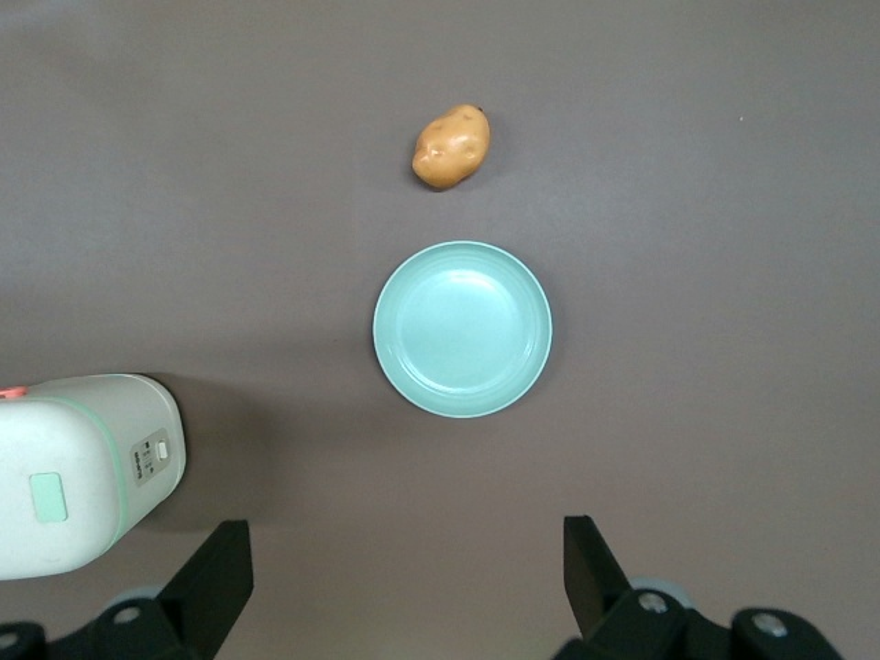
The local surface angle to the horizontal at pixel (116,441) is 86 deg.
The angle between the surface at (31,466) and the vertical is 87 deg.
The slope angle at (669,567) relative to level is 0 deg.
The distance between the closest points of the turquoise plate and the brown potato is 6 centimetres.
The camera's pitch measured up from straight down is 7 deg.
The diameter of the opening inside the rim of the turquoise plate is 18 centimetres.
